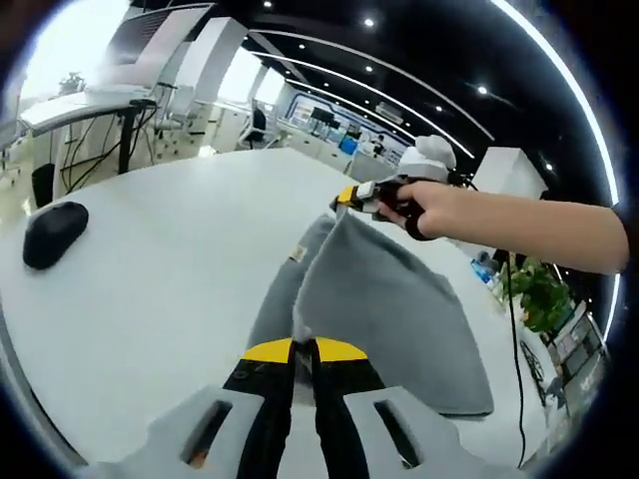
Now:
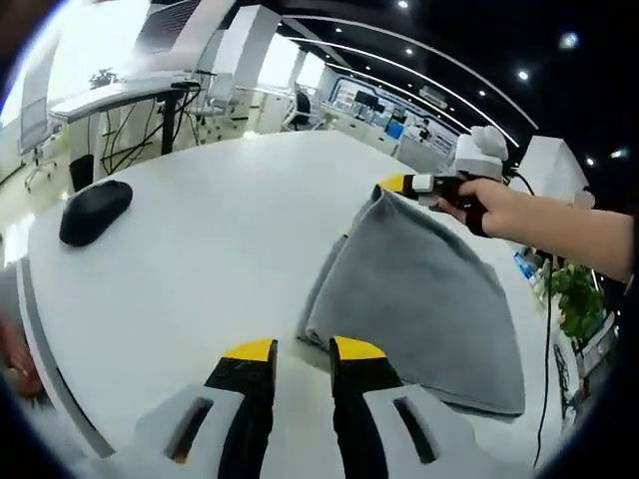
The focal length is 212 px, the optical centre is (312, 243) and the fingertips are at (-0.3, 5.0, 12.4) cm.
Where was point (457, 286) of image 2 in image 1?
[407, 297]
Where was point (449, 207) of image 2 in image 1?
[390, 212]
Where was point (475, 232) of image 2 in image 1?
[415, 236]
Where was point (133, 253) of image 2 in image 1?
[92, 276]
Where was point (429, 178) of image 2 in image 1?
[370, 184]
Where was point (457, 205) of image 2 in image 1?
[398, 210]
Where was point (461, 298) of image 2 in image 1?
[413, 308]
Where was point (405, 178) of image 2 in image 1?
[353, 190]
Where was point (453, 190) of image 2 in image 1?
[392, 193]
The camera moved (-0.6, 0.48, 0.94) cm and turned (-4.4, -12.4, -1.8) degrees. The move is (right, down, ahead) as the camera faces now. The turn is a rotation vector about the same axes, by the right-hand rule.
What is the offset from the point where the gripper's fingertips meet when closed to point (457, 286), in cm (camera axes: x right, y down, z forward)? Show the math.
In image 1: (407, 297)
Lens distortion: too large to triangulate
Depth by eye ~ 26.7 cm
Right of the camera ~ 22.5 cm
Down from the camera ~ 6.7 cm
Offset = (right, down, depth) - fingertips = (22.5, 6.7, 26.7) - (-0.3, 5.0, 12.4) = (22.8, 1.7, 14.3) cm
Between the fingers? no
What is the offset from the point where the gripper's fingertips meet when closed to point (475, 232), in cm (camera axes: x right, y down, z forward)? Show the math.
In image 1: (415, 236)
Lens distortion: too large to triangulate
Depth by eye ~ 21.1 cm
Right of the camera ~ 20.8 cm
Down from the camera ~ -1.5 cm
Offset = (right, down, depth) - fingertips = (20.8, -1.5, 21.1) - (-0.3, 5.0, 12.4) = (21.1, -6.5, 8.7) cm
Between the fingers? no
